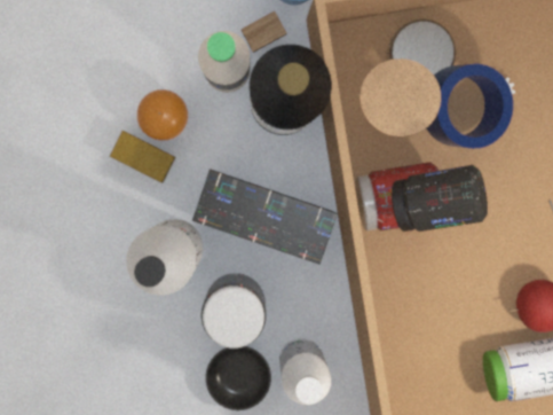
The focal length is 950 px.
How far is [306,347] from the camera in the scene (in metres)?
1.181

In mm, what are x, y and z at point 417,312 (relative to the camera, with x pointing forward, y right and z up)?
(1252, 185, -137)

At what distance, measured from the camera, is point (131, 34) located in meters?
1.232

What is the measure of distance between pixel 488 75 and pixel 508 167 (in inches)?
5.60

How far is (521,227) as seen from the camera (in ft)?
4.104

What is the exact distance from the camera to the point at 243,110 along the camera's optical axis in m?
1.239

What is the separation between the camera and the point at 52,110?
123.3cm

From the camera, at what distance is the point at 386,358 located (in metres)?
1.253

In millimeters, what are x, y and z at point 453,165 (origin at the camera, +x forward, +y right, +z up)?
(1246, 232, 55)

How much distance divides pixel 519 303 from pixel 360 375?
22.6 centimetres

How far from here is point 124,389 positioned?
4.099ft

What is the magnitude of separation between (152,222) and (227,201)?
13.8 centimetres

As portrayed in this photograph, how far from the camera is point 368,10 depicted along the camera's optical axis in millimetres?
1180

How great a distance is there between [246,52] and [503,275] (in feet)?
1.494
